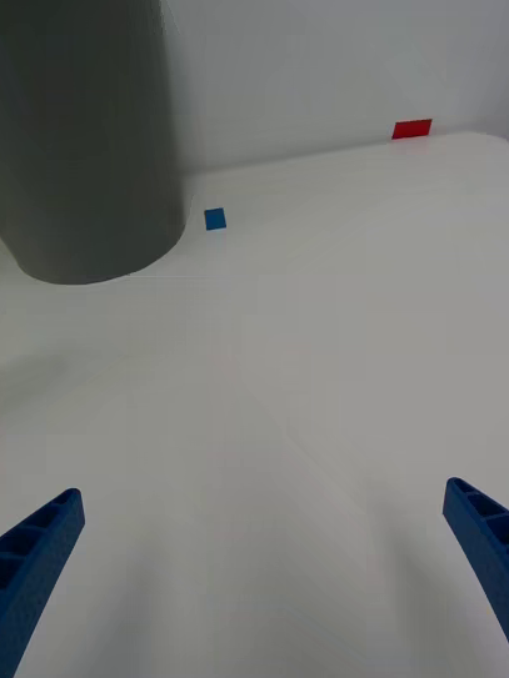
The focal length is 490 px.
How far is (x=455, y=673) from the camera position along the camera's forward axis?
0.623ft

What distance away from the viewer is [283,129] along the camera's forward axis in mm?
534

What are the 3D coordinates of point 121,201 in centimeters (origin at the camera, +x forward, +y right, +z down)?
(37.1, -9.9, -10.3)

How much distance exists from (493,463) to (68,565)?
22.4 cm

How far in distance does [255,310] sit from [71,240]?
0.150 m

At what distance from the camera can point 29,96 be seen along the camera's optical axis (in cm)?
30.0

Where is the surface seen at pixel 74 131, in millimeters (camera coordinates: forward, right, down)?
(323, -117, -135)

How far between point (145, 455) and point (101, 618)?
87mm

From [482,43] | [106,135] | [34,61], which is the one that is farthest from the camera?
[482,43]

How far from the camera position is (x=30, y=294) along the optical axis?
1.328 ft

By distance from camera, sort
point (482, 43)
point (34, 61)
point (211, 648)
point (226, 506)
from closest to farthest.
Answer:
point (211, 648)
point (226, 506)
point (34, 61)
point (482, 43)

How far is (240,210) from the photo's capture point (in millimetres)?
474

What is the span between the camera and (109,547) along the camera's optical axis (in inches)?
9.54

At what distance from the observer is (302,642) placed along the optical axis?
203 millimetres

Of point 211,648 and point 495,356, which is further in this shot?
point 495,356

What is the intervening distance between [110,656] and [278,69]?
1.651ft

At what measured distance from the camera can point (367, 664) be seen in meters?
0.195

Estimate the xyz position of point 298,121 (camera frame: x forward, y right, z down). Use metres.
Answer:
(0.533, 0.047, -0.234)

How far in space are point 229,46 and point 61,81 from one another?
228 mm

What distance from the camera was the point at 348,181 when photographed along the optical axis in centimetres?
49.9

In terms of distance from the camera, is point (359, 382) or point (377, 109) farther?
point (377, 109)

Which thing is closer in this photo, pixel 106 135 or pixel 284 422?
pixel 284 422

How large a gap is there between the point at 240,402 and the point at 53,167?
203mm
